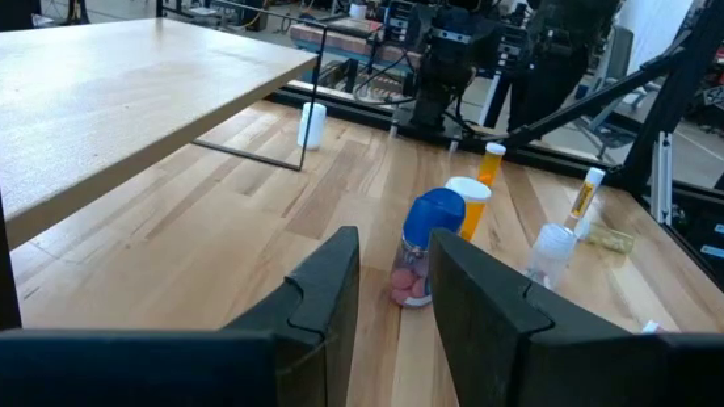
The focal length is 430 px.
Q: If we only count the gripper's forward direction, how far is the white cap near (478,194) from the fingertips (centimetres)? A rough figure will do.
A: 30 cm
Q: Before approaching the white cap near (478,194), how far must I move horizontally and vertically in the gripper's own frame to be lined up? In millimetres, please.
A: right by 104 mm, then down by 108 mm
